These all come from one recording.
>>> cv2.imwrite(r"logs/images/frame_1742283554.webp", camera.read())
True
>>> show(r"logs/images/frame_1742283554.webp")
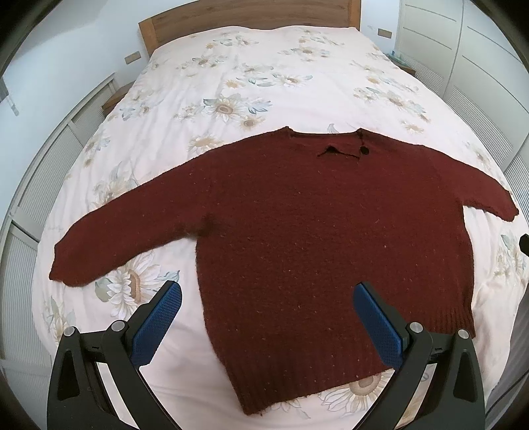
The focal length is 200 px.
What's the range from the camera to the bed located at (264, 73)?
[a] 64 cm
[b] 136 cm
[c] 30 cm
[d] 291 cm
[a] 64 cm
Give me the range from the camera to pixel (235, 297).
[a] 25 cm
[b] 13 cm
[a] 25 cm
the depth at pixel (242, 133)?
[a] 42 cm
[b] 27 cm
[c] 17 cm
[a] 42 cm
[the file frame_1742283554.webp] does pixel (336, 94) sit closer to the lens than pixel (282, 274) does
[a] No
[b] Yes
[a] No
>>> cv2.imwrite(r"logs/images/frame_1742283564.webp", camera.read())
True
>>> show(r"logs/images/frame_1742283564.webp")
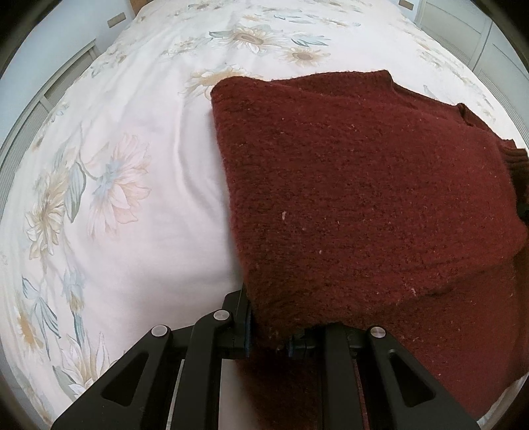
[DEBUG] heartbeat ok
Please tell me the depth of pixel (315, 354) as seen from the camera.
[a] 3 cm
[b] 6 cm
[b] 6 cm
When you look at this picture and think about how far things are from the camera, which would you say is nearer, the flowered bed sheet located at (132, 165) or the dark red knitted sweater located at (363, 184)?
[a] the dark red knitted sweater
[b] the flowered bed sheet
[a] the dark red knitted sweater
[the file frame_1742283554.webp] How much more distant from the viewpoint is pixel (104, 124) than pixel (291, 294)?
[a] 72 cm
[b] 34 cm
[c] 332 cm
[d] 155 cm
[b] 34 cm
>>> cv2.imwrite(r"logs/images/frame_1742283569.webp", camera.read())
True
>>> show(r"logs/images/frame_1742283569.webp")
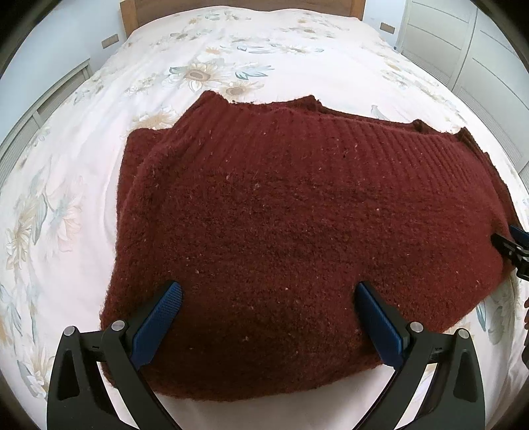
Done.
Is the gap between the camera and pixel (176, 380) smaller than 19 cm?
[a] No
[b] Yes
[b] Yes
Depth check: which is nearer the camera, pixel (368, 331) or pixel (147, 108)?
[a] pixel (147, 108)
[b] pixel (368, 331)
[b] pixel (368, 331)
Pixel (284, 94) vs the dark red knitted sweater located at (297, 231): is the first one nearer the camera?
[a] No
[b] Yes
[a] No
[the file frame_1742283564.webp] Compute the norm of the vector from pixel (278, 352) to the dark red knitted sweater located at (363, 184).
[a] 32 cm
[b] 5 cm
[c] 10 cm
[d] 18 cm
[c] 10 cm
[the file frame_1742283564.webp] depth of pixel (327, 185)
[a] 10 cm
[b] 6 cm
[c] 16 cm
[a] 10 cm
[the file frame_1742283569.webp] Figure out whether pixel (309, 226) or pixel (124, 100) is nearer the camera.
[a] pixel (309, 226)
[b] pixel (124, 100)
[a] pixel (309, 226)
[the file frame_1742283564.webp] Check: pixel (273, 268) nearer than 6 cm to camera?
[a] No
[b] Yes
[a] No
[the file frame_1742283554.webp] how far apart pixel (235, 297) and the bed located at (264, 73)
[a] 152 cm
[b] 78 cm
[b] 78 cm
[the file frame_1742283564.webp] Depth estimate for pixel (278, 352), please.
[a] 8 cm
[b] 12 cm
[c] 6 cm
[a] 8 cm
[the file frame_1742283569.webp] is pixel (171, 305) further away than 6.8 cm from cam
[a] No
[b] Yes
[b] Yes
